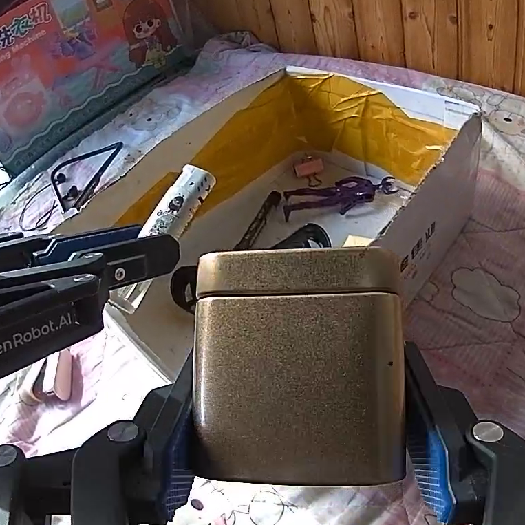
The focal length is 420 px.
How wide is the gold tin located at x=297, y=360 where the fingers would close on it? Tell me briefly.
Answer:
I'd estimate 4.5 cm.
In terms of depth, which comes first from the camera: the box located at x=442, y=194 or the gold tin located at x=297, y=360? Tell me briefly.
Answer:
The gold tin is closest.
So how far away from us is the bottle located at x=185, y=201 in this picture? Tell me briefly.
Answer:
It's about 20.4 cm away.
